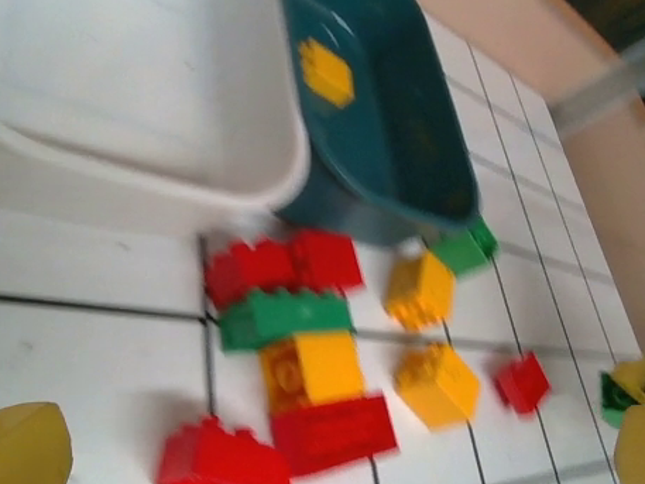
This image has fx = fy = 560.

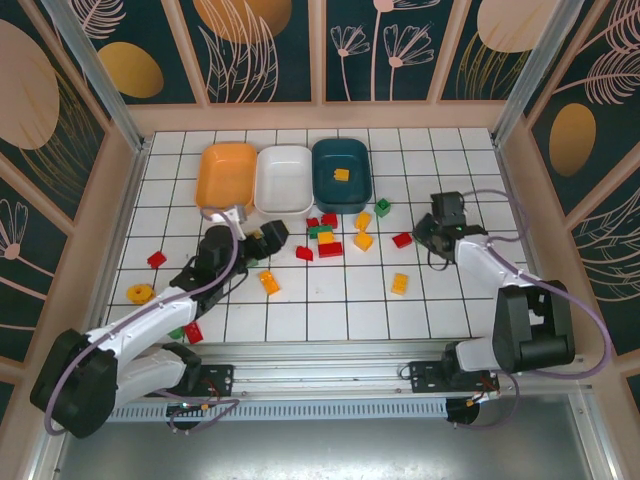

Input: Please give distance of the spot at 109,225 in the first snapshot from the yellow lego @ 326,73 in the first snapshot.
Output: The direct distance between the spot at 109,225 in the first snapshot and the yellow lego @ 326,73 in the first snapshot works out to 21.8 centimeters.
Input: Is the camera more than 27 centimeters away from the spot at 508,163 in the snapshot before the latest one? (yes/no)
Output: yes
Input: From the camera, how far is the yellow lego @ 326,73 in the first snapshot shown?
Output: The distance from the camera to the yellow lego @ 326,73 in the first snapshot shown comes out to 40.4 centimeters.
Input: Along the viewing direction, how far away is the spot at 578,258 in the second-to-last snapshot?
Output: The z-distance from the camera to the spot at 578,258 in the second-to-last snapshot is 64.4 centimeters.
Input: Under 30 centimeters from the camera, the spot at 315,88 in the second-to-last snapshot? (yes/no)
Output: no
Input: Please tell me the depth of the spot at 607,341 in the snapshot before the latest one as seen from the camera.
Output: In camera coordinates, the spot at 607,341 in the snapshot before the latest one has a depth of 60.3 centimeters.
